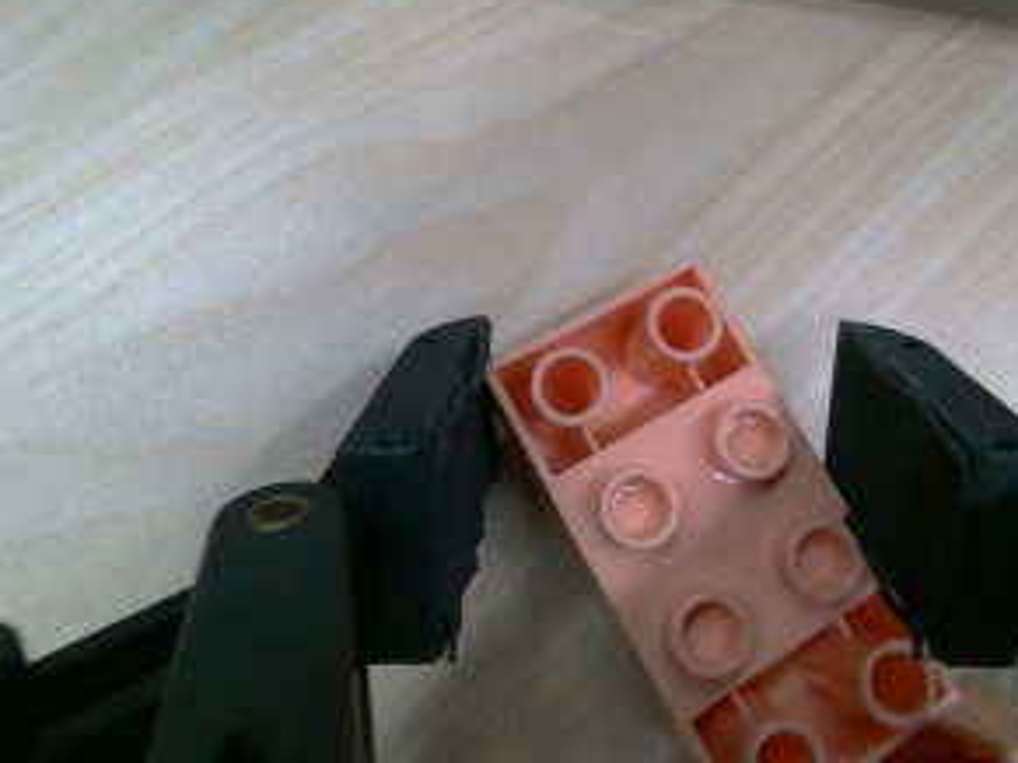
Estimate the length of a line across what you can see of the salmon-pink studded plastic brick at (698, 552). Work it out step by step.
Actual span ≈ 2.8 cm
Endpoints: (612, 604), (826, 477)
Span in the image = √((826 − 612)² + (604 − 477)²) = 249 px
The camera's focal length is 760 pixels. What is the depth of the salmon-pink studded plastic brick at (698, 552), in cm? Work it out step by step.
Distance = focal length × actual span / span in the image = 760 × 2.8 / 249 = 8.5 cm
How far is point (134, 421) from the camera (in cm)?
10.4
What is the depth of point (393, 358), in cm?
11.1
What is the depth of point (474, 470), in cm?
8.4
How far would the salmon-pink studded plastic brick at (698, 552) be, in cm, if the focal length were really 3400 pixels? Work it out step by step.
Distance = focal length × actual span / span in the image = 3400 × 2.8 / 249 = 38.2 cm
